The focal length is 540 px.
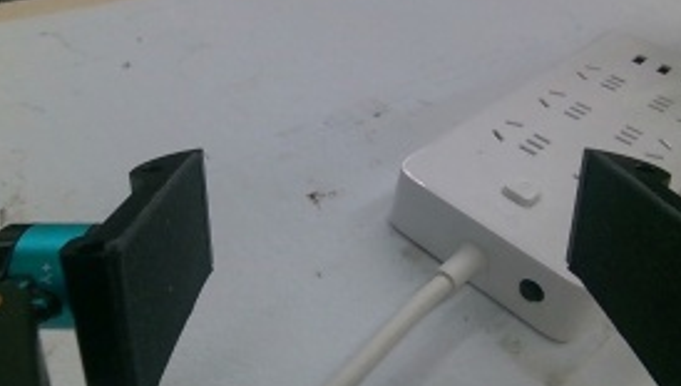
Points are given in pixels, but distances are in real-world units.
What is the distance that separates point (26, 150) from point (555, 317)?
23.8 centimetres

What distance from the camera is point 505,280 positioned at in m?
0.20

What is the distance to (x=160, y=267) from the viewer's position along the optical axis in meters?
0.08

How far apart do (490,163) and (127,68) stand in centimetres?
21.5

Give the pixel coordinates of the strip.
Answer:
(575,168)

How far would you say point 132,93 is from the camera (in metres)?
0.29

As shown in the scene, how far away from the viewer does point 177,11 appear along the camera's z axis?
0.38m

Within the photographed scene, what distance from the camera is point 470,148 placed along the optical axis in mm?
226

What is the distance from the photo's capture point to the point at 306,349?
184mm

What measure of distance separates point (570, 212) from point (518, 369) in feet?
0.20

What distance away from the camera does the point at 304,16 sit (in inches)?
15.14

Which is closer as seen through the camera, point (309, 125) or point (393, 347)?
point (393, 347)

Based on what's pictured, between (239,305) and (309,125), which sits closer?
(239,305)

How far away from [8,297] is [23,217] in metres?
0.17

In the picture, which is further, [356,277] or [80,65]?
[80,65]

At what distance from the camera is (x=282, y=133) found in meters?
0.28

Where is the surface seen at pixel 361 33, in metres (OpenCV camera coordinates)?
(0.015, -0.109, 0.368)

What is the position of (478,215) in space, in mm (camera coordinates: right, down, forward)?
(50, 8, 196)
